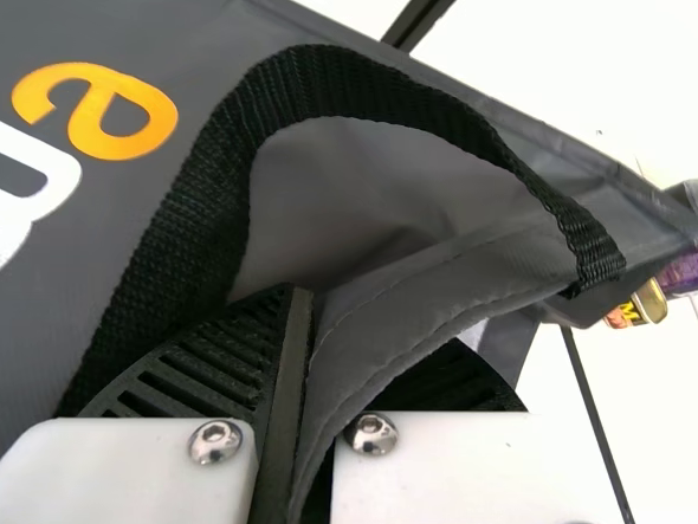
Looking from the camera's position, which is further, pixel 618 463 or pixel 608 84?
pixel 608 84

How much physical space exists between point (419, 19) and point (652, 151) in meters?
0.49

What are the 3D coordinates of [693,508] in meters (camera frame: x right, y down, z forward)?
(0.375, 0.267, 0.498)

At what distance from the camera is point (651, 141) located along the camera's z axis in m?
0.69

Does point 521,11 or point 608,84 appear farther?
point 608,84

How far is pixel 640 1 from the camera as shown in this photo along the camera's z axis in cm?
44.3

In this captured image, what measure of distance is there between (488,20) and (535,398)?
0.36 m

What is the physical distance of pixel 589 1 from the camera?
428 millimetres

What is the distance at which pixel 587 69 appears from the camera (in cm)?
53.9

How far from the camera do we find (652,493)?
0.48 meters

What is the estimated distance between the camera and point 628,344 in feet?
1.76

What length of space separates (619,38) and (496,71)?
0.14 meters

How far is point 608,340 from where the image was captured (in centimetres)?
52.2

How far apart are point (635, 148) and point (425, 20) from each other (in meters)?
0.49

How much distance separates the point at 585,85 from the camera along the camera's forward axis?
573mm

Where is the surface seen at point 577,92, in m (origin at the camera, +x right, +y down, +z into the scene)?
(0.296, -0.218, 0.585)

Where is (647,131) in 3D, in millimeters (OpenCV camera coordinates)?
(456, -199, 691)

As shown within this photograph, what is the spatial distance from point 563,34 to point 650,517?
499 mm

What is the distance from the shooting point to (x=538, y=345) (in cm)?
46.7

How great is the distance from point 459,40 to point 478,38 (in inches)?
0.77
